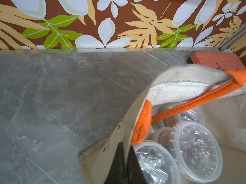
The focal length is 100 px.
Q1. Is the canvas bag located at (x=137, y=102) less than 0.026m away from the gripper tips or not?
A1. no

